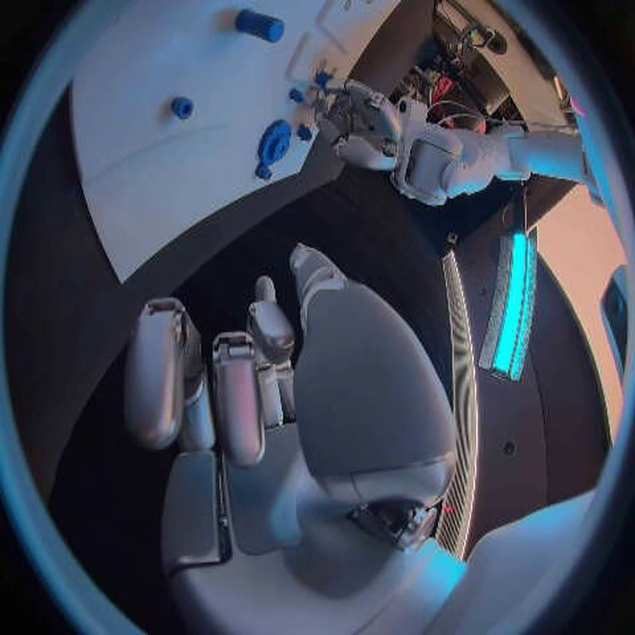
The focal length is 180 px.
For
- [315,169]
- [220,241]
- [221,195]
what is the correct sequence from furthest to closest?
1. [315,169]
2. [220,241]
3. [221,195]

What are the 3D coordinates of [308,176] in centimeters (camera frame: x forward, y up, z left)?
(46.1, 32.8, 1.0)

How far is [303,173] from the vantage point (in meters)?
0.421

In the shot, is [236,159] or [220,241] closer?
[236,159]

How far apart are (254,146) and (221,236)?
150mm

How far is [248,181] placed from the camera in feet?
0.808

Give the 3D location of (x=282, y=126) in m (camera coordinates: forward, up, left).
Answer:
(0.196, 0.216, 0.042)

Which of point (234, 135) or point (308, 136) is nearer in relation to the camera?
point (234, 135)

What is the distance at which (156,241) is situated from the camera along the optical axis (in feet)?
0.506

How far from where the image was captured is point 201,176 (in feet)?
0.517

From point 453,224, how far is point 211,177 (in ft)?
9.933

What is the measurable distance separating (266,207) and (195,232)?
0.683 feet

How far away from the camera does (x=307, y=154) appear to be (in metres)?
0.348

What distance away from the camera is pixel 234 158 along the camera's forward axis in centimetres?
18.3

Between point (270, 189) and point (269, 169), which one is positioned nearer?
point (269, 169)

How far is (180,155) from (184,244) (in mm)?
122

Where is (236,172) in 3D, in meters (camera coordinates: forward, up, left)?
(0.206, 0.162, 0.106)

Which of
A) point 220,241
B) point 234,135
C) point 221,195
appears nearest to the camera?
point 234,135

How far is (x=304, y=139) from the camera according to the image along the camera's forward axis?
0.256m

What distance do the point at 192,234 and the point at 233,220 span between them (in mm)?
99

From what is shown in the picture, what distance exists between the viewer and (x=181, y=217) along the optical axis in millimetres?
172

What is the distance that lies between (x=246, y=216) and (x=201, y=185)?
0.170 metres

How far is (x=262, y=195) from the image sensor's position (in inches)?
12.82
